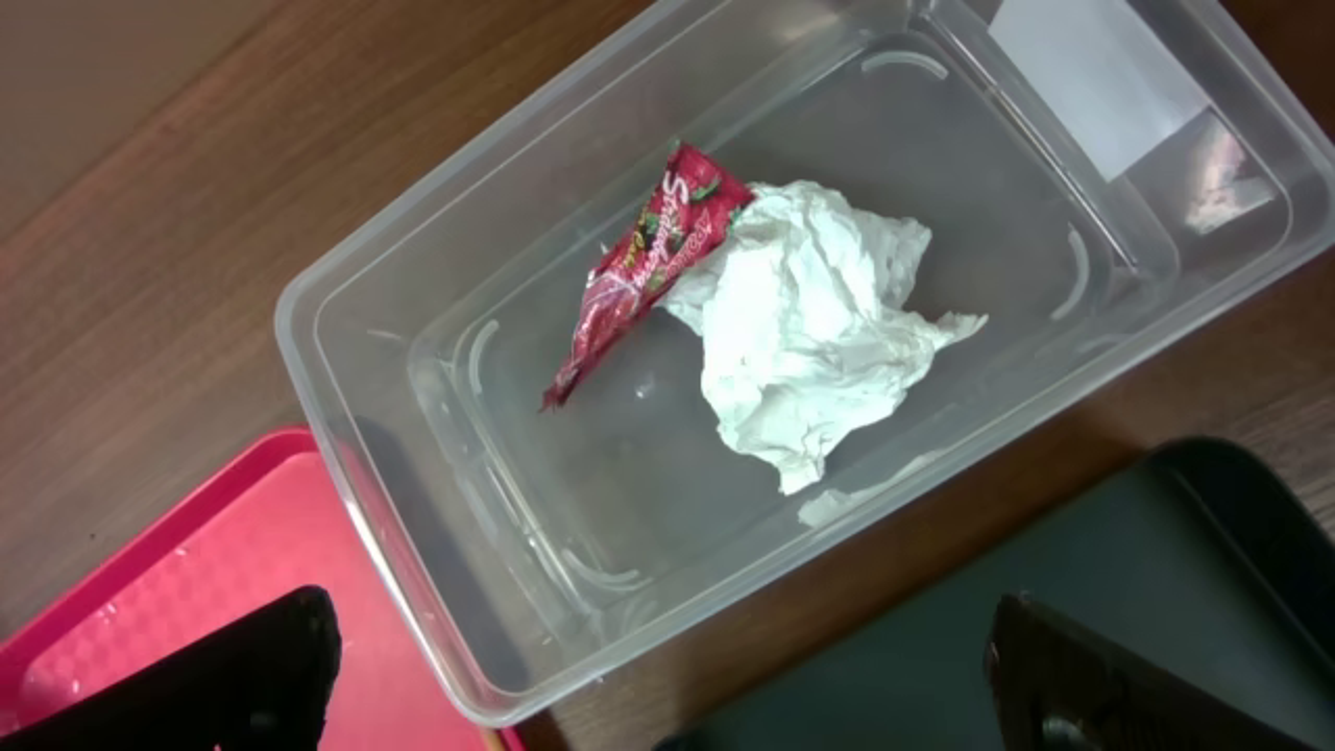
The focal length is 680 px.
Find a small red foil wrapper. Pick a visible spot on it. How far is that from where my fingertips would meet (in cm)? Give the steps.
Where the fingertips would meet: pixel (660, 621), depth ≈ 9.5 cm
Small red foil wrapper: pixel (697, 199), depth ≈ 29.5 cm
Ahead = object depth - fingertip depth = 29.5 - 9.5 = 20.0 cm
Right of the fingertips ≈ 1.6 cm
Down from the fingertips ≈ -11.1 cm
Total distance = sqrt(ahead^2 + right^2 + down^2) = sqrt(20.0^2 + 1.6^2 + (-11.1)^2) = 22.9 cm
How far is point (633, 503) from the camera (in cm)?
32.4
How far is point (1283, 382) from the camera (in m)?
0.276
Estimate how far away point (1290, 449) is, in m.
0.273
